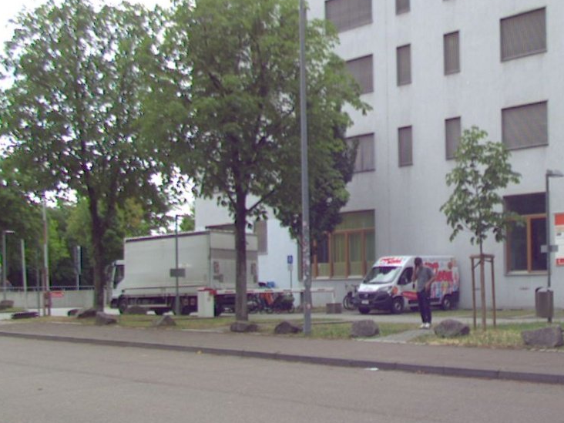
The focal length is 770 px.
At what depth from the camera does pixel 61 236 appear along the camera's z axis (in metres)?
83.0

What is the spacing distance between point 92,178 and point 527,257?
19.2 meters

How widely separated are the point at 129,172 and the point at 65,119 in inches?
99.2

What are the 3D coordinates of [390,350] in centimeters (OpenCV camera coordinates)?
(196, 245, 1368)

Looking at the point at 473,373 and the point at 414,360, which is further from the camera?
the point at 414,360

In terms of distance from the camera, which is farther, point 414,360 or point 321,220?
point 321,220

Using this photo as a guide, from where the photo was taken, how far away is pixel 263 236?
4526 centimetres

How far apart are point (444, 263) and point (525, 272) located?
11.8 feet

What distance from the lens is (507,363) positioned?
11138mm

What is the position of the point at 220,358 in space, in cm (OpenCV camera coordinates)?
(-113, 273, 1485)

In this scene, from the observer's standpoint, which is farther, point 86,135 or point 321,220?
point 321,220

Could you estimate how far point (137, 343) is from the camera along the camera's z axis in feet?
59.4

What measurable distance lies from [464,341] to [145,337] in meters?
8.35

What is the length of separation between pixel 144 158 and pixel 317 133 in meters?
6.54

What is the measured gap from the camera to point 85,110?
2581 cm

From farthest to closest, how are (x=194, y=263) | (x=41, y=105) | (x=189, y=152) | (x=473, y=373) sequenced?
1. (x=194, y=263)
2. (x=41, y=105)
3. (x=189, y=152)
4. (x=473, y=373)

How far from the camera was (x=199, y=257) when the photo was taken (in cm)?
3245

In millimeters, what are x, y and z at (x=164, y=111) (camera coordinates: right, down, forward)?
(-2904, -2451, 20740)

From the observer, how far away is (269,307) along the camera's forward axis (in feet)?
117

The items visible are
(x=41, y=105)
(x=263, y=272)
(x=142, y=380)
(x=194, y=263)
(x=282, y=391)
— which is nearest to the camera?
(x=282, y=391)

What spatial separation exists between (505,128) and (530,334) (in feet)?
70.0

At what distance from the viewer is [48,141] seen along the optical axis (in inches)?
1041

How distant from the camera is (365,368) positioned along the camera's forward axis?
12287mm
